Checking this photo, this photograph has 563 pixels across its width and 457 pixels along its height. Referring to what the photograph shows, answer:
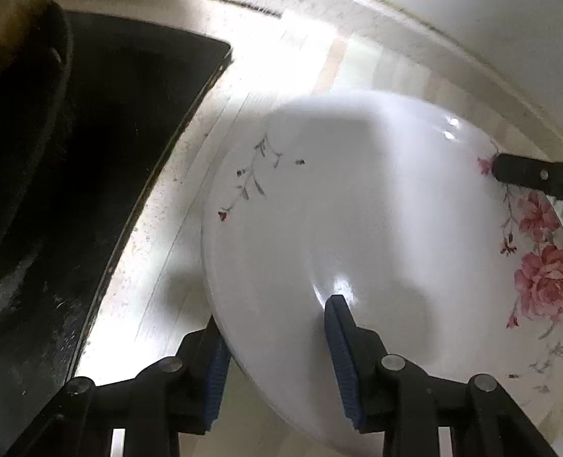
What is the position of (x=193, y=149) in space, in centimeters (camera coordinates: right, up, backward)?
(-5.2, 4.7, -17.6)

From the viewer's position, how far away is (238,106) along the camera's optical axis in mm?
191

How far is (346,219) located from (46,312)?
166mm

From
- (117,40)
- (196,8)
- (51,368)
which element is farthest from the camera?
(196,8)

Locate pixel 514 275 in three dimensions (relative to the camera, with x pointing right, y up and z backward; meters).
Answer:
(0.136, -0.028, -0.143)

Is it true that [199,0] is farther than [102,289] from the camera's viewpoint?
Yes

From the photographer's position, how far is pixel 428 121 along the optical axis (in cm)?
14.3

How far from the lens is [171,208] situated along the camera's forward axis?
0.165m

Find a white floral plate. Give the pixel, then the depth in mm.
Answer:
(379, 243), 143 mm

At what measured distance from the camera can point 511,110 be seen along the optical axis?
23.3cm

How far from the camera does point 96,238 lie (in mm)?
149

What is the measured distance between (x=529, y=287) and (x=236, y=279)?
16.6 centimetres

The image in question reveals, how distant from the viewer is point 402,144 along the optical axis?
14.6 cm

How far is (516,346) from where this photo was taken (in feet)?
0.421

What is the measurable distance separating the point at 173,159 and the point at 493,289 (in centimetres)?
19.9

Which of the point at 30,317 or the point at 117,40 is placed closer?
the point at 30,317

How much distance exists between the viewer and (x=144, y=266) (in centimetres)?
15.4

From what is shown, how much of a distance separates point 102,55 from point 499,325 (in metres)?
0.316
